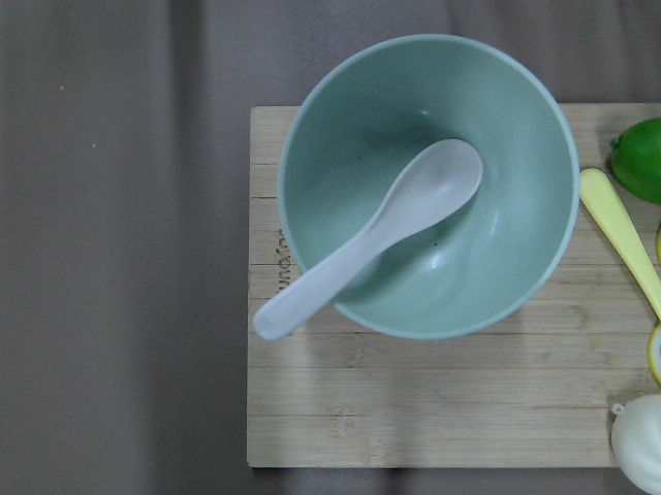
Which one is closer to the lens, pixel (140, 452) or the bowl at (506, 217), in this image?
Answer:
The bowl at (506, 217), I think.
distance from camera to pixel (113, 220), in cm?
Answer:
Close to 33.2 cm.
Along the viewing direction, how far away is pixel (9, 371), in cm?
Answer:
About 32.5 cm.
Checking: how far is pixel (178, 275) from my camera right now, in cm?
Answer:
It's roughly 32.8 cm from the lens.
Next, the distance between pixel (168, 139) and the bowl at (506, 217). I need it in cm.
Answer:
About 23.1 cm, straight-line.
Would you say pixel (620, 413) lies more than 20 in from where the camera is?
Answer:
No.
